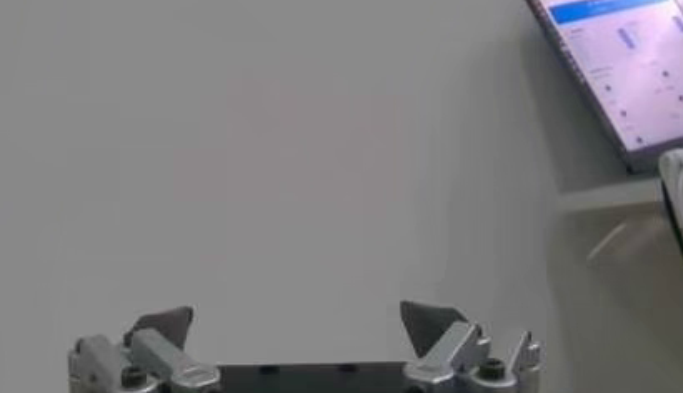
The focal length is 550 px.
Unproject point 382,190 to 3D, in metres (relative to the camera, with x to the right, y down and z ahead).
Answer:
(0.045, -0.007, 0.642)

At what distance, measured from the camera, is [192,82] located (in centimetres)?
60.4

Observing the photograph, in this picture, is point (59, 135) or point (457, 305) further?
point (457, 305)

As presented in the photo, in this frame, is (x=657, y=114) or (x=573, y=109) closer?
(x=657, y=114)

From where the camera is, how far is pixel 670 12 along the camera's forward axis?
0.690 m

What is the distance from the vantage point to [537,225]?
0.680 metres

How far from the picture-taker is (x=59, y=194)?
0.569 meters

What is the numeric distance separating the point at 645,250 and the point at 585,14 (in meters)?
0.280

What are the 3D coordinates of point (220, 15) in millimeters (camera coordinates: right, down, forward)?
(-139, -207, 617)

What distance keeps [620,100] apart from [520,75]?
0.376 ft

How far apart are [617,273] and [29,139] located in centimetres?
70.0

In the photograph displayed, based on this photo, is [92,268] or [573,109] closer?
[92,268]

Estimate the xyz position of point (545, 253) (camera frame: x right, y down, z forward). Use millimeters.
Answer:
(240, 68, 680)

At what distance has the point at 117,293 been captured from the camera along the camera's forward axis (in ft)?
1.887

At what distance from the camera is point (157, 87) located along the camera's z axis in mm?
596

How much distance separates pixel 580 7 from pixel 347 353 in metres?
0.486

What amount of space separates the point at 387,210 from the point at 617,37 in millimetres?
331

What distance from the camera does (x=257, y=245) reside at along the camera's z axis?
0.608 metres

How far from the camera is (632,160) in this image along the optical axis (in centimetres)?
59.6

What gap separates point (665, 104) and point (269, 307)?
19.17 inches

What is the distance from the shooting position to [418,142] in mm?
655
